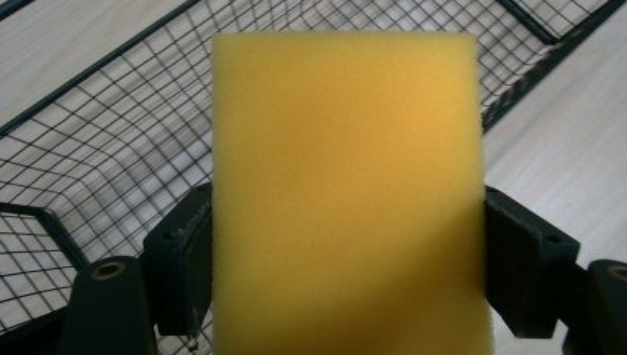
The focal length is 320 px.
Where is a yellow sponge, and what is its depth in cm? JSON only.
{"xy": [349, 173], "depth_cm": 7.3}
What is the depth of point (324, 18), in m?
0.24
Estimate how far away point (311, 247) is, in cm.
7.3
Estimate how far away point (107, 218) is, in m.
0.21
